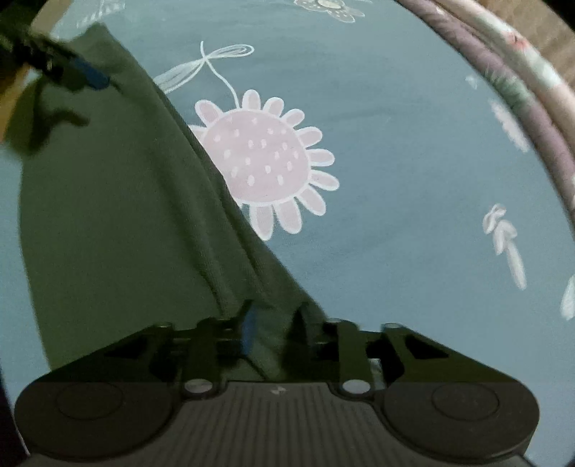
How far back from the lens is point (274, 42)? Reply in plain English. Relative to the camera, point (274, 42) sits at a depth of 0.28 m.
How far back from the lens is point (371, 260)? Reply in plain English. Relative to the camera, point (371, 260) sits at a depth of 0.20 m.
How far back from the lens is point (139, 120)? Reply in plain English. Relative to the camera, point (139, 120) sits at a depth of 0.18 m.
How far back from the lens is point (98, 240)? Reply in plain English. Relative to the camera, point (98, 240) sits at a depth of 0.15 m.
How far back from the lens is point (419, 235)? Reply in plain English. Relative to the camera, point (419, 235) sits at a depth of 0.22 m.
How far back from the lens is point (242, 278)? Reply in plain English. Relative to the camera, point (242, 278) sits at a depth of 0.16 m.
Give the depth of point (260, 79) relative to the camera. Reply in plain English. The camera is separated from point (260, 79) by 0.24 m.
